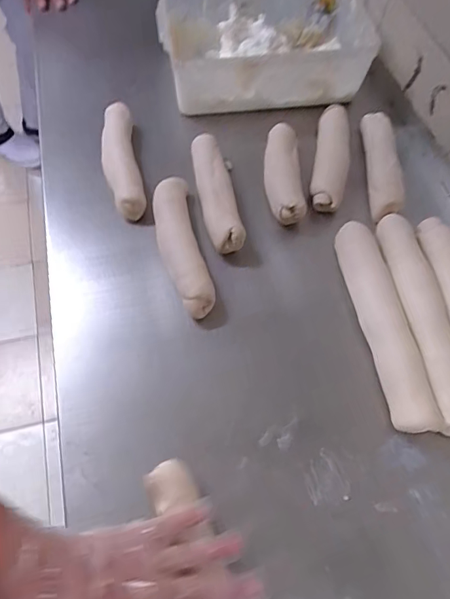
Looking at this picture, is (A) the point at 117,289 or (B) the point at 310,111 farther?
(B) the point at 310,111

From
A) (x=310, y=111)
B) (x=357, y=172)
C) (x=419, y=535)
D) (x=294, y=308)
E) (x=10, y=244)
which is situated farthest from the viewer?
(x=10, y=244)

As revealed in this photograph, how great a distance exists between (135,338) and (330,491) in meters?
0.287

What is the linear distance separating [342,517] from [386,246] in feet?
1.145

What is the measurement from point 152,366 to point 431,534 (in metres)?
0.350

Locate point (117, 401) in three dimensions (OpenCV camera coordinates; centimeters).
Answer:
(-12.8, 12.1, 51.6)

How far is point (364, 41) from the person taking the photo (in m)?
0.778

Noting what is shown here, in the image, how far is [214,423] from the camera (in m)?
0.497

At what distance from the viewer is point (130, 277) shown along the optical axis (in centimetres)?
58.7

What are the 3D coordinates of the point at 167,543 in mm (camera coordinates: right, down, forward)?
(-52, 220, 392)

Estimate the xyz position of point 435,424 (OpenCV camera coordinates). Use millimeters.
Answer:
(229, 137, 490)

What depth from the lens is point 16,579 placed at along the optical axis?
31.7 centimetres

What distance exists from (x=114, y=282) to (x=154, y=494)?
0.920 ft

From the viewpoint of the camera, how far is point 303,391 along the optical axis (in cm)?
52.0

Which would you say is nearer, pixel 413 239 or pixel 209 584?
pixel 209 584

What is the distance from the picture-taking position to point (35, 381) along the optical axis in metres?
1.347

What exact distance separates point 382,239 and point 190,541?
17.85 inches

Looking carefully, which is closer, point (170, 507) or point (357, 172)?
point (170, 507)

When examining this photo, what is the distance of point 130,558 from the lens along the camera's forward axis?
0.360 meters

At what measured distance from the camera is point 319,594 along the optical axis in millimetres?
417

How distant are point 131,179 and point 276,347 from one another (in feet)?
1.082

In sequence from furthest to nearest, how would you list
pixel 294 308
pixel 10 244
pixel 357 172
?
pixel 10 244, pixel 357 172, pixel 294 308

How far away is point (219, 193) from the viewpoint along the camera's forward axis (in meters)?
0.644
